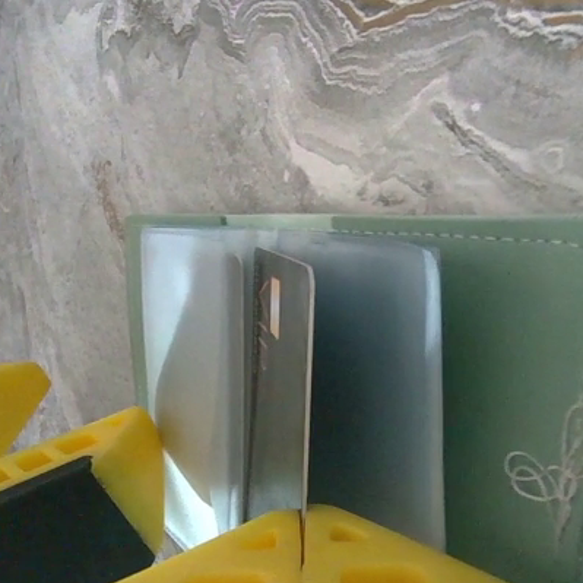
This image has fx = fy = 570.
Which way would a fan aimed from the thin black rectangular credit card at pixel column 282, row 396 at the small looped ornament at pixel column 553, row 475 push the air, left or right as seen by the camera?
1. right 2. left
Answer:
1
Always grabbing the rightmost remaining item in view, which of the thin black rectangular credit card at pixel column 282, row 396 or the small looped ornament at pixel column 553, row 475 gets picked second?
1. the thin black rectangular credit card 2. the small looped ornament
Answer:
1
